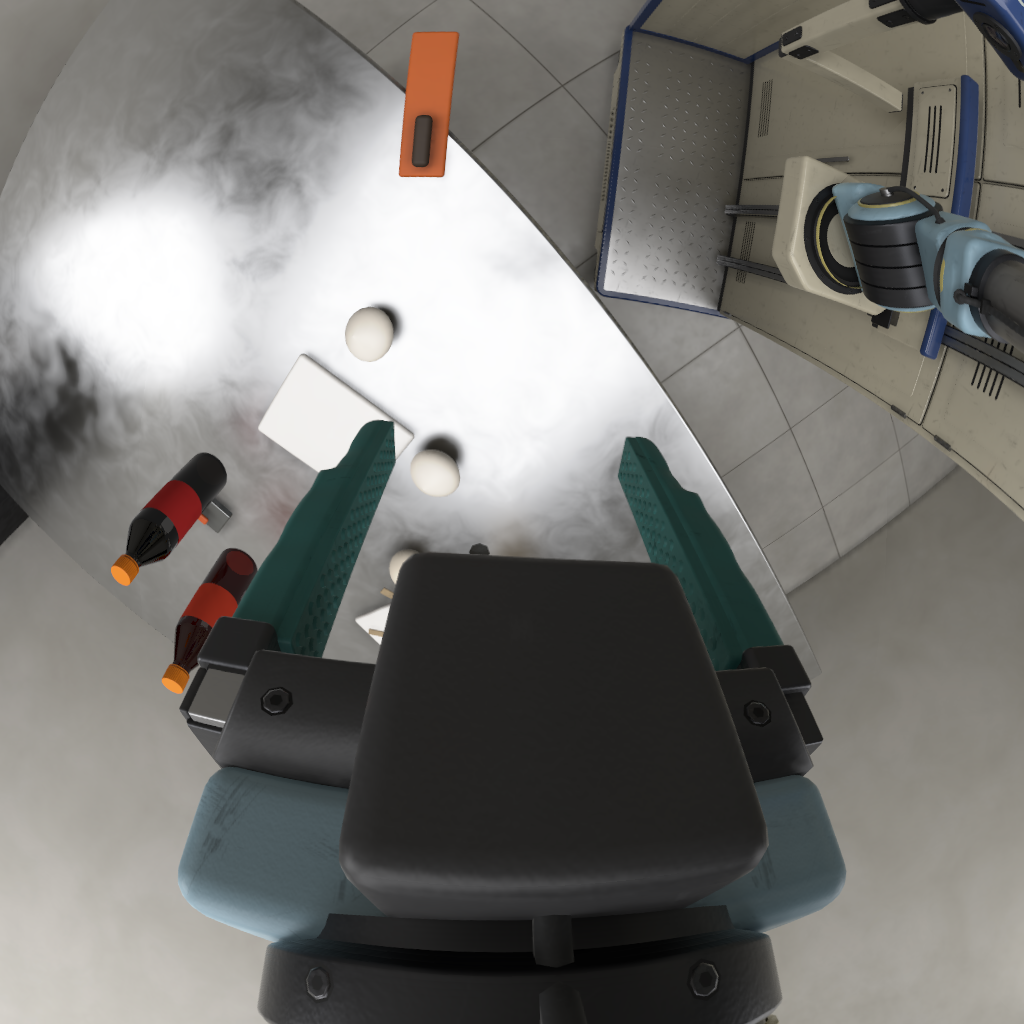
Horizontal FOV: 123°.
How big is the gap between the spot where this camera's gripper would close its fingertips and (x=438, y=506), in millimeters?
496

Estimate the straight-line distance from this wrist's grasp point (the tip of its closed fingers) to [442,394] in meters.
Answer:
0.42

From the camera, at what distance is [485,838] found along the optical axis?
26mm

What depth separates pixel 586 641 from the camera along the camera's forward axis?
41mm

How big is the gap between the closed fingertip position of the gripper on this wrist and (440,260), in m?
0.41

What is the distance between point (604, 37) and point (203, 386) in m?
1.34

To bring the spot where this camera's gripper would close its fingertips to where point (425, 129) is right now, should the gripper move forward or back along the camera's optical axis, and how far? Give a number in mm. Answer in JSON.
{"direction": "forward", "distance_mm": 202}

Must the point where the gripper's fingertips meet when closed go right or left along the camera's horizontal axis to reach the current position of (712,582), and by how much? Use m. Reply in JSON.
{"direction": "right", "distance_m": 0.046}

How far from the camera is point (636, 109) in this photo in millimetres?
842

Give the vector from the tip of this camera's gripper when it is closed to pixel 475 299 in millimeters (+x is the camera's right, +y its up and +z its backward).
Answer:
(-40, 216, -332)

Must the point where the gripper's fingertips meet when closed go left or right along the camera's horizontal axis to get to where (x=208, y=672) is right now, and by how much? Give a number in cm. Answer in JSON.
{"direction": "left", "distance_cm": 5.0}

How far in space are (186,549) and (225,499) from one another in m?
0.16

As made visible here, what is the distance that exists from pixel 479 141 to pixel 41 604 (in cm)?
192.8

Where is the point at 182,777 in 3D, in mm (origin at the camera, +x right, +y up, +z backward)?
(-1060, -854, -1110)

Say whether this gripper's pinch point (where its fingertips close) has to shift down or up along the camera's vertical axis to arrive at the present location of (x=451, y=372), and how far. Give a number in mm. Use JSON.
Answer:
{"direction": "up", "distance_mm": 143}

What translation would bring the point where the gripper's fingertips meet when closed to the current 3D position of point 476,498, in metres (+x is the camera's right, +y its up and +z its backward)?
(-0.047, -0.004, -0.479)

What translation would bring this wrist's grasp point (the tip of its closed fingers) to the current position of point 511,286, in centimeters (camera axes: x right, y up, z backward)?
(0.0, 22.9, -32.4)

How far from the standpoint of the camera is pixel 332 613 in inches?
3.93

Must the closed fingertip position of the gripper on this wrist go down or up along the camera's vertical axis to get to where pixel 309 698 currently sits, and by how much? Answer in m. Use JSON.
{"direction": "down", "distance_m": 0.047}

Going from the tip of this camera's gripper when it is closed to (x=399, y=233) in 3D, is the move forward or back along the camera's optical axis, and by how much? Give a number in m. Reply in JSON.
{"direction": "forward", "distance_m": 0.285}
